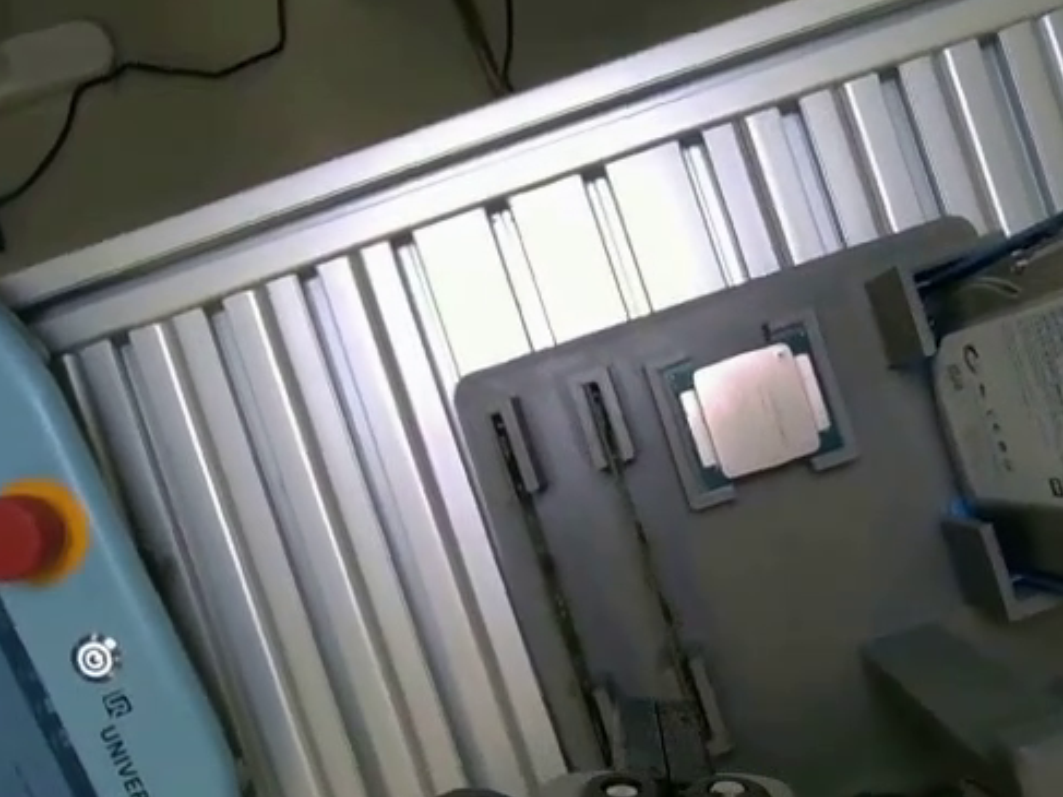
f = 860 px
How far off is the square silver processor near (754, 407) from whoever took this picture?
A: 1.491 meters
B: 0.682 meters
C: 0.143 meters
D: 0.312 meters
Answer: D: 0.312 meters
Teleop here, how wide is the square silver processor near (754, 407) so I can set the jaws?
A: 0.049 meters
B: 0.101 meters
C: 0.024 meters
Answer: A: 0.049 meters
